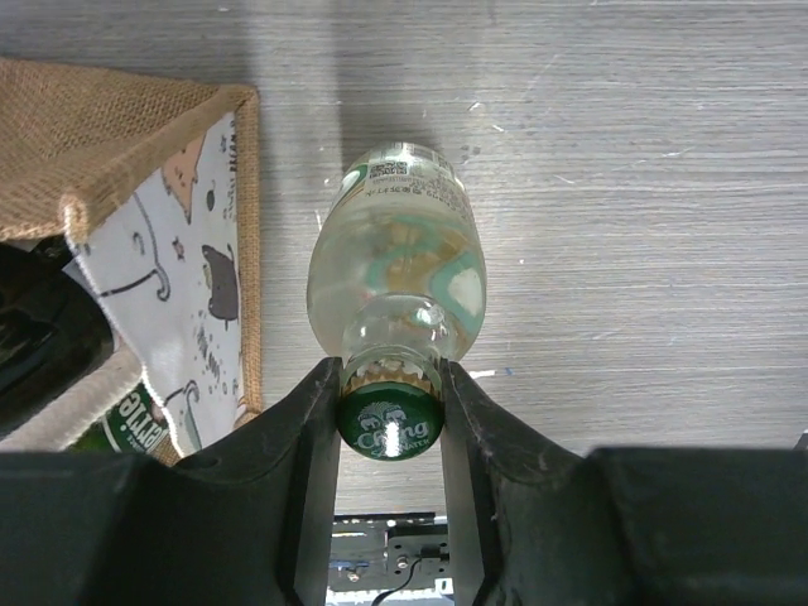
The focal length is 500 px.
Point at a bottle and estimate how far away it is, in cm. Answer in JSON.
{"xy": [397, 270], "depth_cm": 16.0}
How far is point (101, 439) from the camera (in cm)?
17.2
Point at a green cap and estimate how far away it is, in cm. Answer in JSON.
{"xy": [388, 419], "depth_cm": 11.9}
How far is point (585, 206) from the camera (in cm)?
28.5
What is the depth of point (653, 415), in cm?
37.9
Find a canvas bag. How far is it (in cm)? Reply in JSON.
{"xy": [133, 123], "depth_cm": 21.5}
